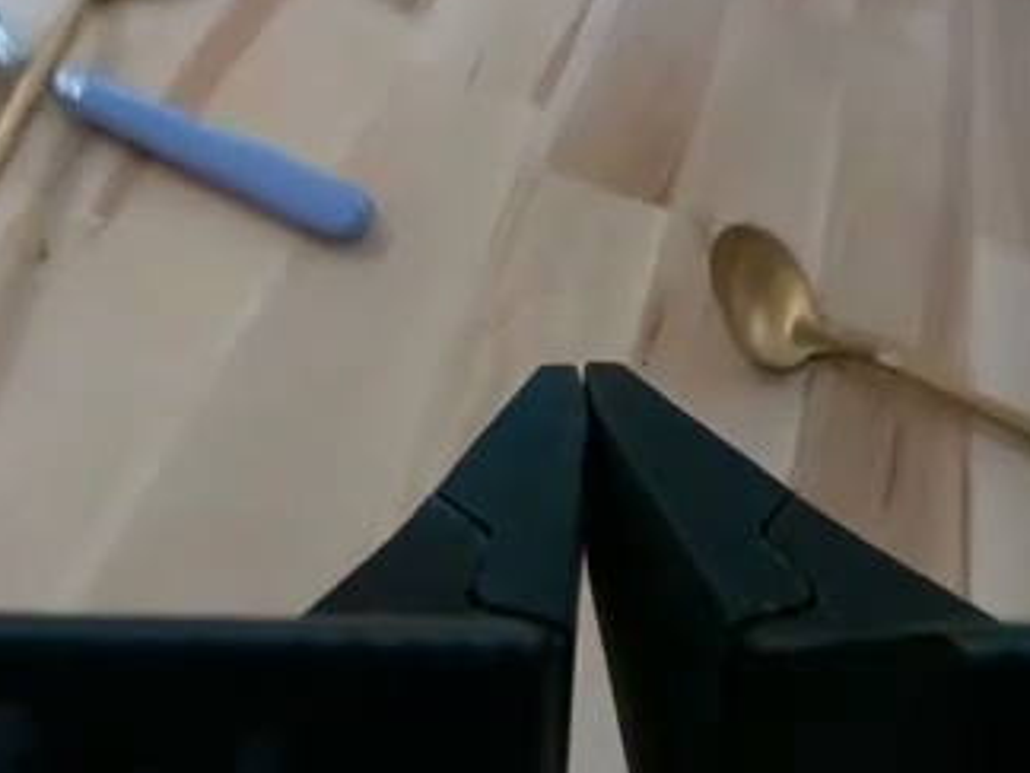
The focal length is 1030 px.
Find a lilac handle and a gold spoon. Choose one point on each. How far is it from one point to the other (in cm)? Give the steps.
Lilac handle: pixel (240, 163), depth ≈ 27.0 cm
Gold spoon: pixel (783, 332), depth ≈ 25.9 cm
Difference across the image ≈ 14.6 cm
Depth difference = 27.0 − 25.9 = 1.1 cm
Total distance = √(difference across the image² + depth difference²) = √(14.6² + 1.1²) = 14.6 cm
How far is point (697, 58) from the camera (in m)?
0.338
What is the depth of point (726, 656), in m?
0.061
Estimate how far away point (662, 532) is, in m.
0.072
